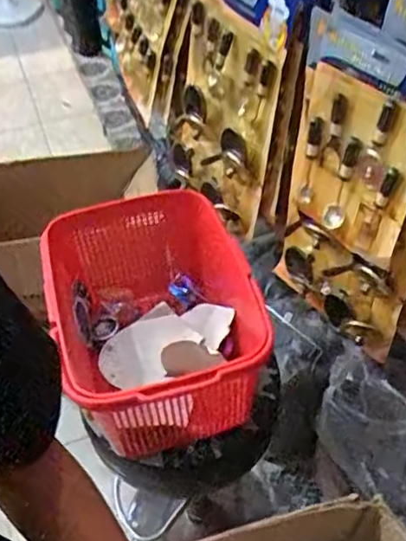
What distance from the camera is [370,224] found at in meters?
0.869

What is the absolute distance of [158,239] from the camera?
3.661ft

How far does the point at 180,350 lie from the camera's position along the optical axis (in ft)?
3.024

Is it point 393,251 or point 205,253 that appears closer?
point 393,251

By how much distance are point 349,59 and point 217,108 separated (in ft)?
1.166

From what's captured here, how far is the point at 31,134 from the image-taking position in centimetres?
278.7

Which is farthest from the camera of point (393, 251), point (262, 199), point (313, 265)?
point (262, 199)

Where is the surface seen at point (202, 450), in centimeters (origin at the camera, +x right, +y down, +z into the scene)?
(-0.2, 28.3, 94.0)

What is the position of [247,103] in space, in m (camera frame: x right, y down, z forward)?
(0.077, -0.288, 1.068)

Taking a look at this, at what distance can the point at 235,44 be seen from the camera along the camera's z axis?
1.039 meters

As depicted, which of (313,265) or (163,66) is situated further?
(163,66)

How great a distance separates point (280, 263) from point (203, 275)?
6.94 inches

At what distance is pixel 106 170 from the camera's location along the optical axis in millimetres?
1541

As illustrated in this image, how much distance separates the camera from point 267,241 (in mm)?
1444

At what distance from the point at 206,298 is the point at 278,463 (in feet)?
2.293

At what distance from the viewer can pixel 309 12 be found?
2.884ft

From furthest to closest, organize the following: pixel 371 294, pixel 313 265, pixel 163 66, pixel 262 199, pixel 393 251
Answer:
1. pixel 163 66
2. pixel 262 199
3. pixel 313 265
4. pixel 371 294
5. pixel 393 251

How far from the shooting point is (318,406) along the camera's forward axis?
127.6 cm

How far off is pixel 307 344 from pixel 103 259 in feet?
1.576

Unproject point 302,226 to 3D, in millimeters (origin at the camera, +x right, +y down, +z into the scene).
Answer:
(169, -75, 1033)

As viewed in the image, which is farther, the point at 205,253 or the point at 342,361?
the point at 342,361

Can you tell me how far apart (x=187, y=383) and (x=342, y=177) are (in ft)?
1.213

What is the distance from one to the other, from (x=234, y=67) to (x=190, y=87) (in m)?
0.154
